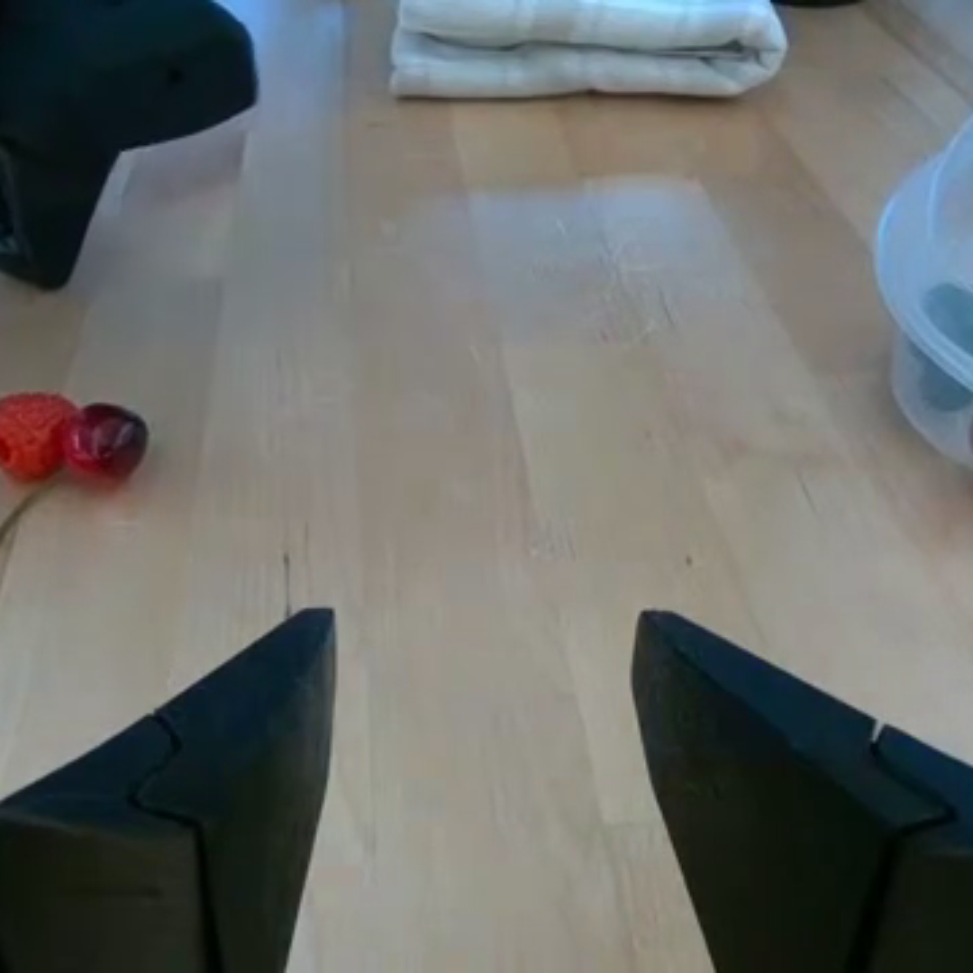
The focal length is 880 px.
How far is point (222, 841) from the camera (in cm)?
6.4
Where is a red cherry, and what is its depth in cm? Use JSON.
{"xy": [106, 431], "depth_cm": 23.6}
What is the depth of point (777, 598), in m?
0.21
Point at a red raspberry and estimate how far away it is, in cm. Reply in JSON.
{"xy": [20, 431], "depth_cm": 23.7}
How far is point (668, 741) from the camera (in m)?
0.09
